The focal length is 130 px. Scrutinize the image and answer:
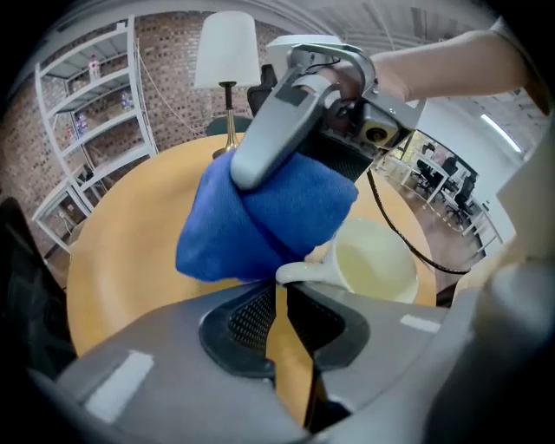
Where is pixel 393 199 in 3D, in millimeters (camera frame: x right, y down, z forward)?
(340, -56, 318)

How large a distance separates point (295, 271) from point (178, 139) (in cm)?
229.6

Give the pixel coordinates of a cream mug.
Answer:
(375,263)

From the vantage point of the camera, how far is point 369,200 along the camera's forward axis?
298mm

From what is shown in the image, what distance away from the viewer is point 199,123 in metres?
1.499

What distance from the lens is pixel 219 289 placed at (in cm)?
14.4

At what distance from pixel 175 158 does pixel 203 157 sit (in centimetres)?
12.6

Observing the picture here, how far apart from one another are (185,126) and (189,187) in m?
2.001

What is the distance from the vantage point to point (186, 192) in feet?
0.848

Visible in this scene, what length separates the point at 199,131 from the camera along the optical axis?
1563 millimetres

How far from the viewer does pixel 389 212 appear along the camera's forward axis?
0.274m

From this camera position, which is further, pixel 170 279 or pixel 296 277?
pixel 170 279

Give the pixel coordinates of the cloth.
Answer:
[260, 218]

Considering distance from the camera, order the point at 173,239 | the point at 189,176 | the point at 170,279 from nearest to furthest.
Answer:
the point at 170,279 < the point at 173,239 < the point at 189,176

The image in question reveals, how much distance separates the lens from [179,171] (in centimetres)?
31.9

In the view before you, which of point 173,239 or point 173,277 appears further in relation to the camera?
point 173,239

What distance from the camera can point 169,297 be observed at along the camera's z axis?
0.123 meters

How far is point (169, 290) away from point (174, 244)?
2.87 inches

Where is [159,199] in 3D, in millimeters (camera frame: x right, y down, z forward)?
(-273, -42, 234)
